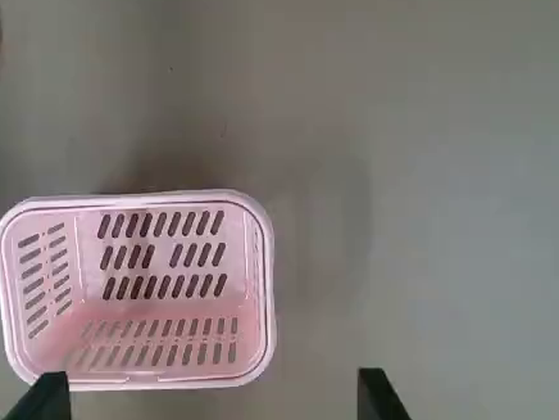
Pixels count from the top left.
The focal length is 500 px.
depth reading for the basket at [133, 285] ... 0.635 meters
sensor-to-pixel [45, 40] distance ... 0.580 meters
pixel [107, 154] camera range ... 0.607 meters
